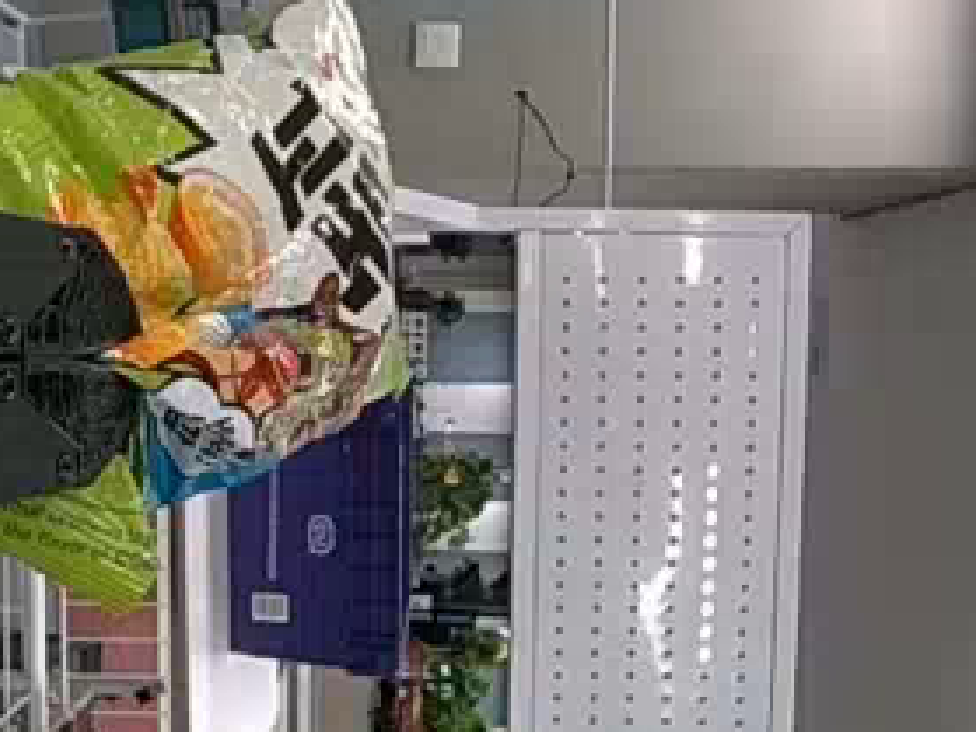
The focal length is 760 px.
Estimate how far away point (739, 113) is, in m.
2.041
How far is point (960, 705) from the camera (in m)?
2.127
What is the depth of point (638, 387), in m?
0.501
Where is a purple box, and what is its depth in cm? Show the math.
Pixel: (320, 516)
Endpoints: (232, 537), (407, 537)
Apparent size = 407 − 232 = 175 px
Real size ≈ 32.8 cm
Depth = focal length × real size / apparent size = 760 × 32.8 / 175 = 142.4 cm
